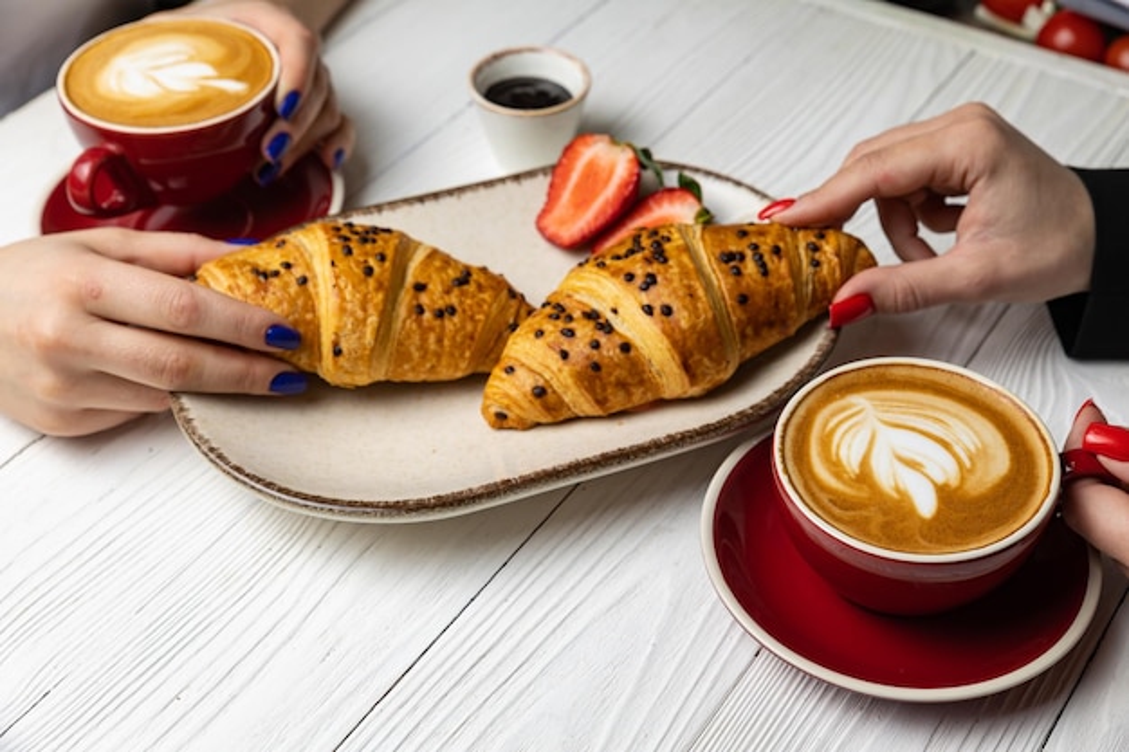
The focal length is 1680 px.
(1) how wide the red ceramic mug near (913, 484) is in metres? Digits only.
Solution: 0.100
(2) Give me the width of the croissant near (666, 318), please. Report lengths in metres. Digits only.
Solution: 0.067
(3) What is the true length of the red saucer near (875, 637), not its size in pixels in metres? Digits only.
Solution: 0.132
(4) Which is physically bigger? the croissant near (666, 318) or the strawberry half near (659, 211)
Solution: croissant
